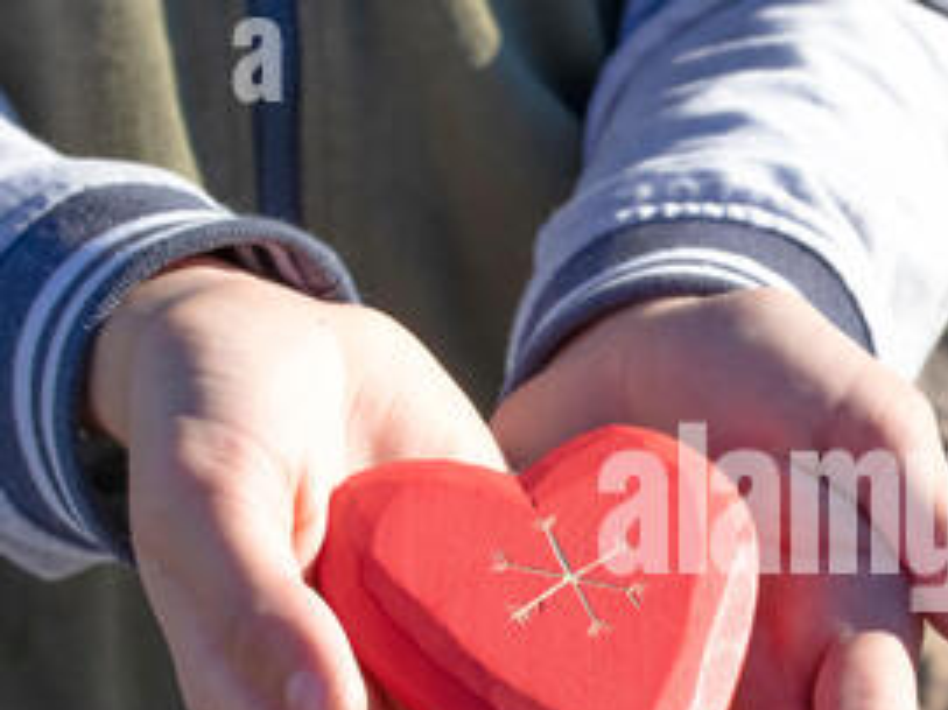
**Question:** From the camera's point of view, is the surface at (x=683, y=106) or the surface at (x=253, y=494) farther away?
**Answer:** Probably the surface at (x=683, y=106).

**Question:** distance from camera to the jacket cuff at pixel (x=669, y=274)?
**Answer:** It's about 71 cm away.

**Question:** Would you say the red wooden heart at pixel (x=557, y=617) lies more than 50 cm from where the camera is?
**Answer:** yes

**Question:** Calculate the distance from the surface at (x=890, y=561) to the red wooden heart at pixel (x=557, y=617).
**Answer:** Looks like 8 cm.

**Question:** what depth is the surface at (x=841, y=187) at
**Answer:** Maybe 72 cm.

